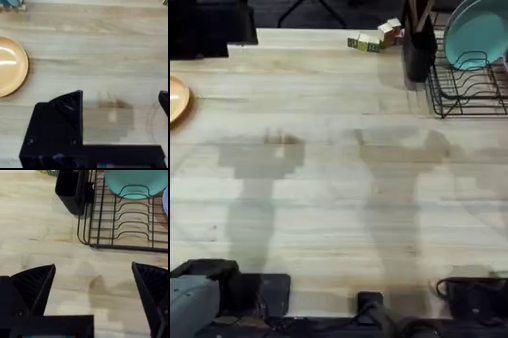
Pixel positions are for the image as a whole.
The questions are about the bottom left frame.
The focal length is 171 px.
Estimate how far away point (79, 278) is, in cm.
47.5
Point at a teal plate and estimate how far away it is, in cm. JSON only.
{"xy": [138, 181], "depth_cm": 47.0}
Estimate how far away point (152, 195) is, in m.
0.484
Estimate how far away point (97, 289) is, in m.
0.464
